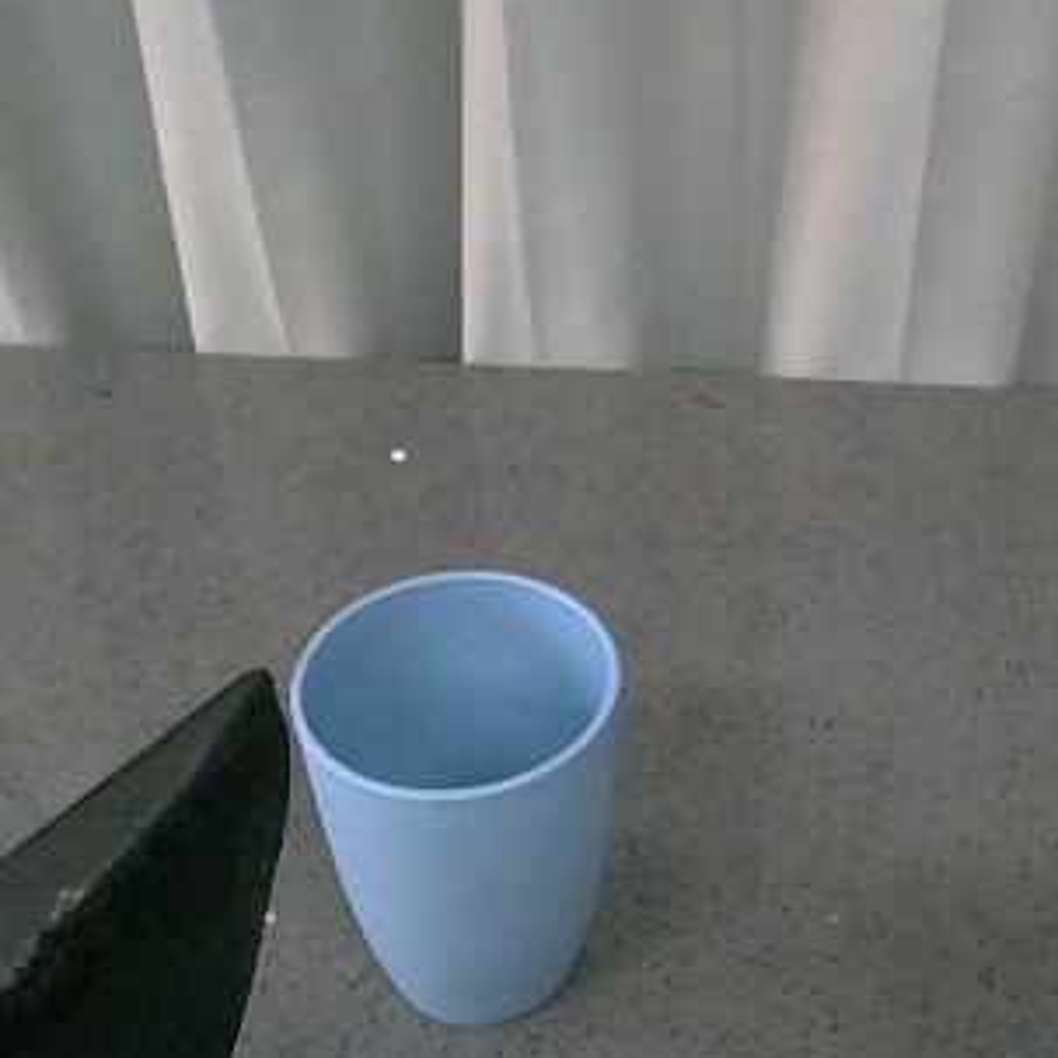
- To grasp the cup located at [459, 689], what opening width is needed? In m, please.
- about 0.069 meters
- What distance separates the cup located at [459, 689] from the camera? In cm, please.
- about 38.7 centimeters
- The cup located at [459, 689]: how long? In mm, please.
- about 118 millimeters
